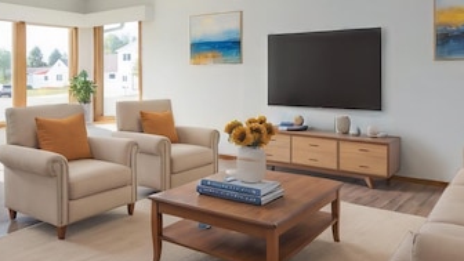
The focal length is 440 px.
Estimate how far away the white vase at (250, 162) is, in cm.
293.6
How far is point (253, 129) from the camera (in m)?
2.922
